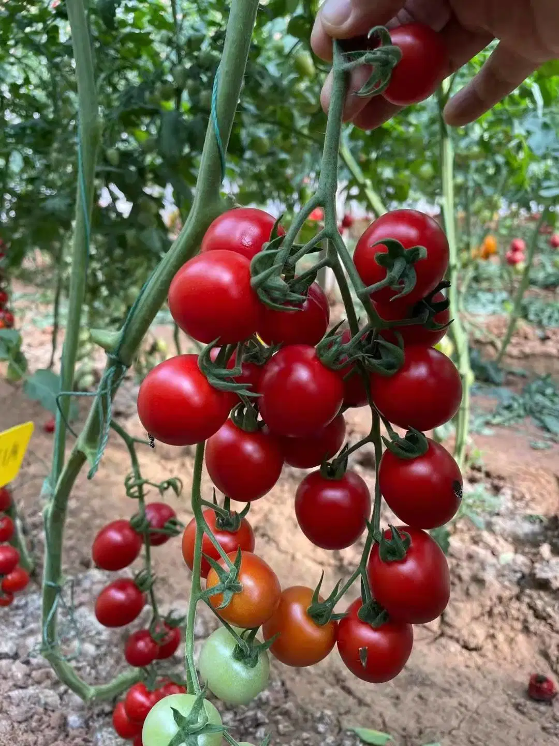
What's the length of the vector from the orange ripening tomato seen at (299, 630) to the pale green tomato seen at (231, 670)? Measure in centimeters.
2.7 cm
Using depth, how far is the spot at (417, 376) from the ripe red tomato seen at (411, 579)? Measure in centimeters.
6.8 cm
Tell me how far it is between the spot at (308, 626) and the spot at (385, 454). Measure in centimeters.
6.7 cm
From this vantage point, how far off is the spot at (241, 462)? Measure in centimeters.
27.2 cm
The ripe red tomato seen at (411, 579) — depth? Measure in centimeters.
26.3 cm
So how far away from us is the spot at (308, 626) in this picture? Measure in centimeters.
28.3 cm
quick q: the spot at (417, 376) under 12 cm from the cam? Return a boolean.
False
